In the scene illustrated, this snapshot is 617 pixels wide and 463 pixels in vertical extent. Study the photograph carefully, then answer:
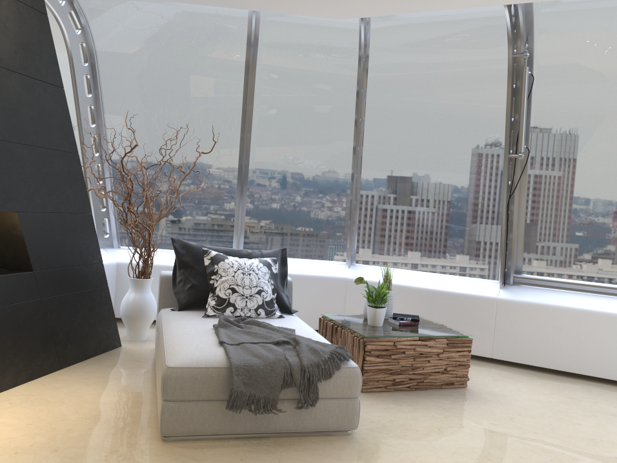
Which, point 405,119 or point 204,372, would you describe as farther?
point 405,119

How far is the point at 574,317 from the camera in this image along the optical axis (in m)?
5.08

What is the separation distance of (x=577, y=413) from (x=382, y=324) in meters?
1.55

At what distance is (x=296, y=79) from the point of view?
19.4 feet

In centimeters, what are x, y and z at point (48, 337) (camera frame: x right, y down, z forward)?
(-185, 75, 406)

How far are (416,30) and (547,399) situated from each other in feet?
11.3

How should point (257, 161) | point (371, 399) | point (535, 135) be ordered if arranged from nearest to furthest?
point (371, 399) < point (535, 135) < point (257, 161)

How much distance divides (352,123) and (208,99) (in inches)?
60.1

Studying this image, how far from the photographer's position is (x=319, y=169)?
623 centimetres

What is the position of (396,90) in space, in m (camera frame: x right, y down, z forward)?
(0.89, -1.44, 5.81)

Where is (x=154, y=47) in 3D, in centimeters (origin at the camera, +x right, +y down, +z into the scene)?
(-153, -183, 569)

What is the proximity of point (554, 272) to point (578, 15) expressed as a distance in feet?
7.76

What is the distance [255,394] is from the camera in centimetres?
315

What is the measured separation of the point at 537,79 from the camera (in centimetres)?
518

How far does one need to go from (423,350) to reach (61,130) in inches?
121

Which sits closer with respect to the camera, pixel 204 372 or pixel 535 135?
pixel 204 372

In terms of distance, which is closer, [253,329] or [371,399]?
[253,329]

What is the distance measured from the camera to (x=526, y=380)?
494cm

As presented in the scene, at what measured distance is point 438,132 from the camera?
5.73 m

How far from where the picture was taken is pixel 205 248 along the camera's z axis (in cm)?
458

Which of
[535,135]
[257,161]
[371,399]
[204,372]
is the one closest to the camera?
[204,372]

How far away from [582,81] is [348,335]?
9.99 ft

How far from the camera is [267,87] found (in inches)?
233
